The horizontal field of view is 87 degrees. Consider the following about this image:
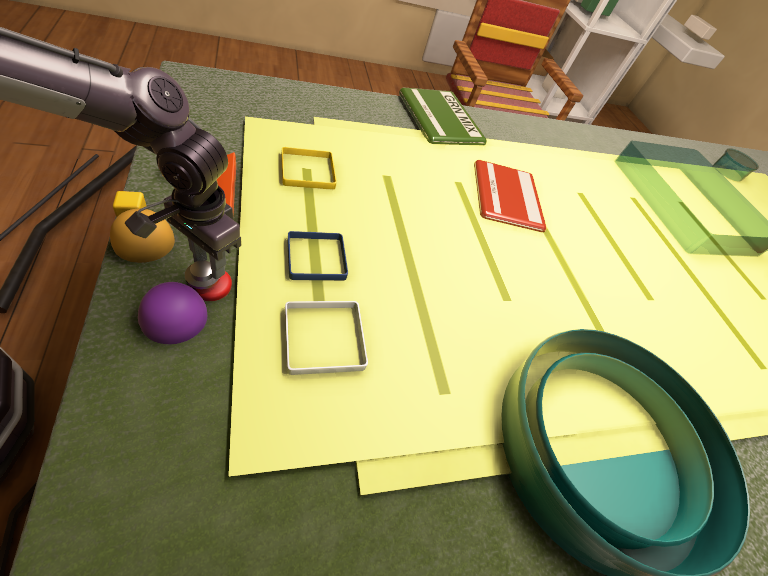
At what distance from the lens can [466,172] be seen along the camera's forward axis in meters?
1.11

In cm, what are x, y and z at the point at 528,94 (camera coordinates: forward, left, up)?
(230.6, -82.4, 110.3)

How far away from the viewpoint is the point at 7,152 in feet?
5.83

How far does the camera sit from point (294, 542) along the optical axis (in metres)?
0.52

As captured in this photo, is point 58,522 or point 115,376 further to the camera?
point 115,376

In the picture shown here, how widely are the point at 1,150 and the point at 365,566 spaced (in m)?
2.29

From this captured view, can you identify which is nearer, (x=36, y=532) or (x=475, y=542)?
(x=36, y=532)

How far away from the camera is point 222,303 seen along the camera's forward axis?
70.3 centimetres

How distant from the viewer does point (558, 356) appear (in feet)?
2.61

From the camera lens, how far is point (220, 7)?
2.70m

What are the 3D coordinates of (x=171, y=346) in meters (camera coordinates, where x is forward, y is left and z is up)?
(0.636, 0.334, -0.092)

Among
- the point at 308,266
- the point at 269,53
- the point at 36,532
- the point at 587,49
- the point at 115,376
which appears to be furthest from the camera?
the point at 269,53

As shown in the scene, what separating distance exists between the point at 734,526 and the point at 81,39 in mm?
3481

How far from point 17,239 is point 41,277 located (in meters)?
0.22

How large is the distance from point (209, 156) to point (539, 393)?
0.60 m

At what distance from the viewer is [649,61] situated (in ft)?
11.64

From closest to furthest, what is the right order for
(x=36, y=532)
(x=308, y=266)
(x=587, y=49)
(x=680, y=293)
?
(x=36, y=532) → (x=308, y=266) → (x=680, y=293) → (x=587, y=49)

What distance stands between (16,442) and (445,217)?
4.169ft

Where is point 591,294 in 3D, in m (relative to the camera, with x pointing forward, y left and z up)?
(0.930, -0.477, -0.015)

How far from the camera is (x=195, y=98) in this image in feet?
3.40

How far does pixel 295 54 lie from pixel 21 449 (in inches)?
111.60

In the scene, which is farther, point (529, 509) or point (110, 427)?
point (529, 509)

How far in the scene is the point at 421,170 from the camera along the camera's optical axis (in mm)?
1064
